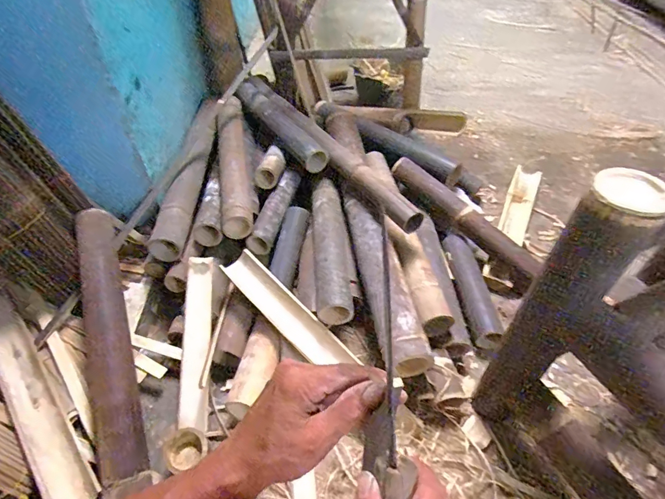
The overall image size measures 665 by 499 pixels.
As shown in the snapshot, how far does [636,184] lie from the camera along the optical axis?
44.7 centimetres

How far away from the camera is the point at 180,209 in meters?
0.90

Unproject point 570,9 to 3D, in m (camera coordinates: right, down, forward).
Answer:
(1.163, -1.181, 2.170)

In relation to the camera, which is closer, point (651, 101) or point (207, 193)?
point (207, 193)

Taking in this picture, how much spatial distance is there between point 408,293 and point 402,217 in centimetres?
15.2

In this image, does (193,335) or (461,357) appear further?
(461,357)

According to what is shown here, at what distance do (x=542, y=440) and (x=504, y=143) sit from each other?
97.0 cm

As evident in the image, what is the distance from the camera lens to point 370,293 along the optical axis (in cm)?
82.5

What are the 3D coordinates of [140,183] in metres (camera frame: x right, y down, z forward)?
(-0.475, -0.163, 0.991)

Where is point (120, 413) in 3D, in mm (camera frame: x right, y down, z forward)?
(-382, 294, 716)

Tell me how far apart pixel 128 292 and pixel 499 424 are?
765 mm

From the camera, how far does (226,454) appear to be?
0.32 meters

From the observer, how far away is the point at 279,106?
1061 mm

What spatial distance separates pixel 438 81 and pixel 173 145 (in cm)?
115.2

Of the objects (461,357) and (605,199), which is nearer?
(605,199)

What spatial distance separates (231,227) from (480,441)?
0.63 meters

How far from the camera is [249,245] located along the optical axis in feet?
3.03

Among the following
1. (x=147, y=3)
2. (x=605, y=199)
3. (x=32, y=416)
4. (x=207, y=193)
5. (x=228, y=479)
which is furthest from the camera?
(x=207, y=193)

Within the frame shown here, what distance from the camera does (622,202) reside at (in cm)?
43.2

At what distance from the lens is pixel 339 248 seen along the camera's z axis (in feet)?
2.99

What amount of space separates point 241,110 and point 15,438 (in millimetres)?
884

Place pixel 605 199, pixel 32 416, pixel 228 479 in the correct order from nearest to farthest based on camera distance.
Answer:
pixel 228 479
pixel 605 199
pixel 32 416

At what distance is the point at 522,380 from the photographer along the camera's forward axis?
0.70 meters
